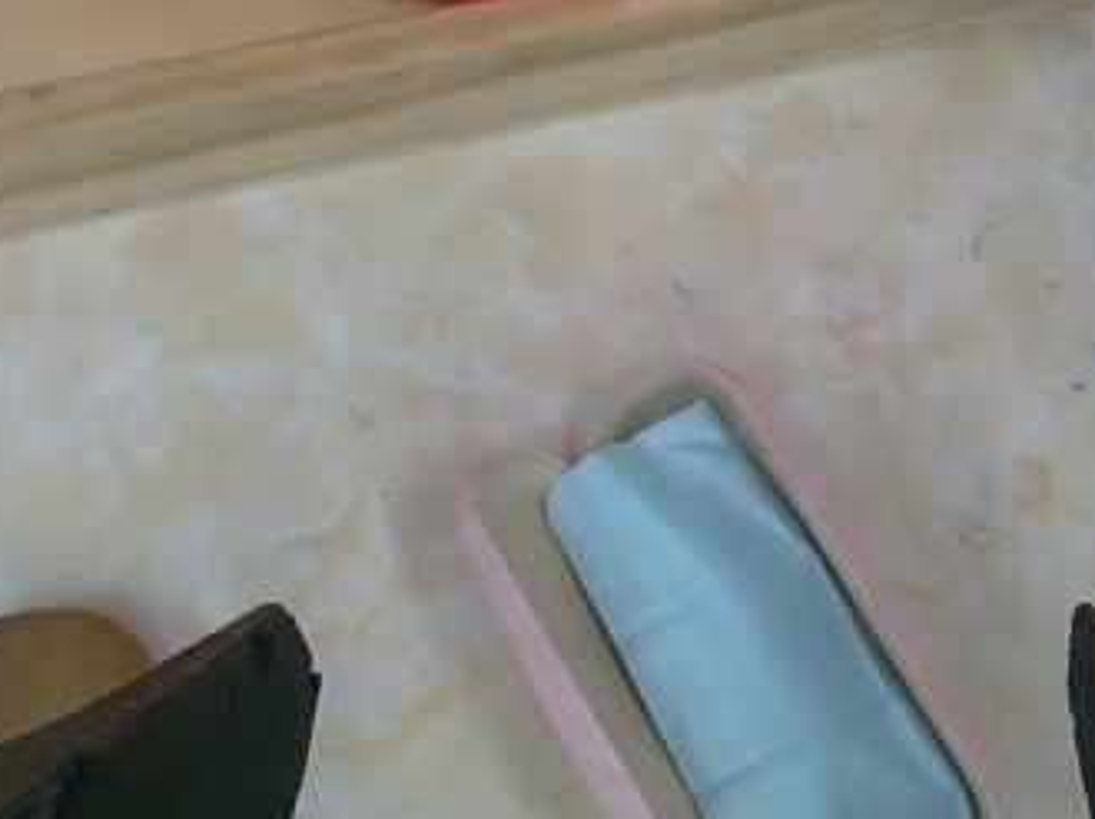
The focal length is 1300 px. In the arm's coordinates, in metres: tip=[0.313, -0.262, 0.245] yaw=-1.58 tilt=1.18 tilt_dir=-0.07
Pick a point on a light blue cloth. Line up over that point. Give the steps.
Light blue cloth: at (824, 787)
Going straight down, the gripper lands at: (592, 768)
Offset right in the image: about 0.066 m
Offset up in the image: about -0.001 m
Image right, in the arm's axes = (cos(yaw), sin(yaw)) = (cos(-1.58), sin(-1.58)) = (-0.009, -1.000)
Image up, in the arm's axes = (-sin(yaw), cos(yaw)) = (1.000, -0.009)
Move = offset right * image right + offset up * image up = 0.066 * (-0.009, -1.000) + (-0.001) * (1.000, -0.009) = (-0.002, -0.066) m
New position = tip + move = (0.313, -0.262) + (-0.002, -0.066) = (0.311, -0.328) m
Distance to move = sqrt((-0.002)^2 + (-0.066)^2) = 0.066 m
Lined up already (within 0.02 m)? 0.066 >= 0.02, so no
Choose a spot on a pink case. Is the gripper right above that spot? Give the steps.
Pink case: at (575, 671)
Going straight down, the gripper lands at: (592, 768)
Offset right in the image: about -0.005 m
Offset up in the image: about 0.025 m
Image right, in the arm's axes = (cos(yaw), sin(yaw)) = (cos(-1.58), sin(-1.58)) = (-0.009, -1.000)
Image up, in the arm's axes = (-sin(yaw), cos(yaw)) = (1.000, -0.009)
Move = offset right * image right + offset up * image up = -0.005 * (-0.009, -1.000) + 0.025 * (1.000, -0.009) = (0.025, 0.005) m
New position = tip + move = (0.313, -0.262) + (0.025, 0.005) = (0.338, -0.257) m
Distance to move = sqrt(0.025^2 + 0.005^2) = 0.025 m
Lined up (within 0.02 m)? 0.025 >= 0.02, so no
